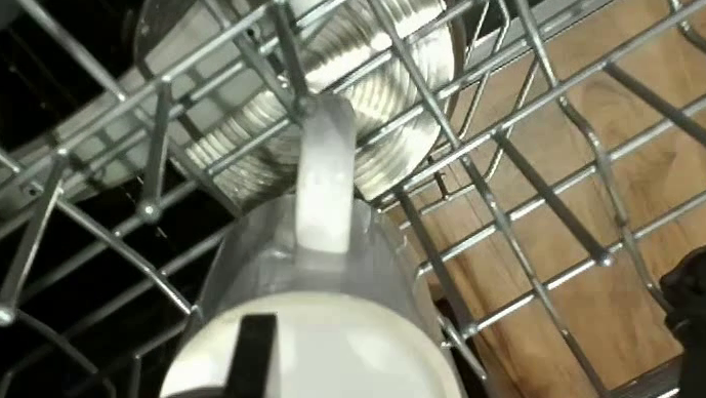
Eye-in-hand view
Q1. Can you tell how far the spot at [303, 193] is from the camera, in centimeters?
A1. Around 19 cm

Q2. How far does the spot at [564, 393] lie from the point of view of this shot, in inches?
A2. Around 46 in

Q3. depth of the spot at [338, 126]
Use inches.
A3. Around 8 in

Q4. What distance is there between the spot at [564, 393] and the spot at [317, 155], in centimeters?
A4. Around 108 cm

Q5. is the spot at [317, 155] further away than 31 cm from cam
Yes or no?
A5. No

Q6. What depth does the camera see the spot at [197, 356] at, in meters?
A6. Around 0.19 m

